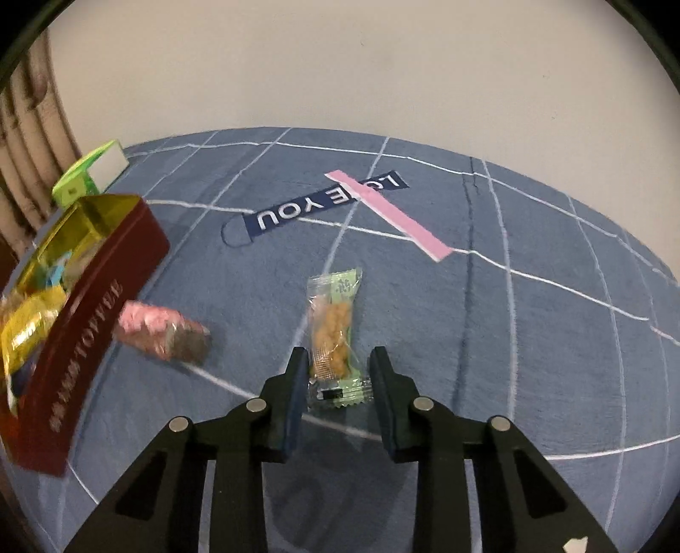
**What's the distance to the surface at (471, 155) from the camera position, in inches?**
About 10.0 inches from the camera.

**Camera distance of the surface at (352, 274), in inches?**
Depth: 6.0 inches.

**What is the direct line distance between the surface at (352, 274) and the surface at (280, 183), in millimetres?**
Somewhere around 123 millimetres.

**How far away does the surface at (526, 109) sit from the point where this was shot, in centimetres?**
Its depth is about 18.1 centimetres.

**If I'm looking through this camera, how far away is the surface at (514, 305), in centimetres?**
Around 14.2 centimetres.

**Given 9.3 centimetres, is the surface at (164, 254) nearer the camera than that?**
No.

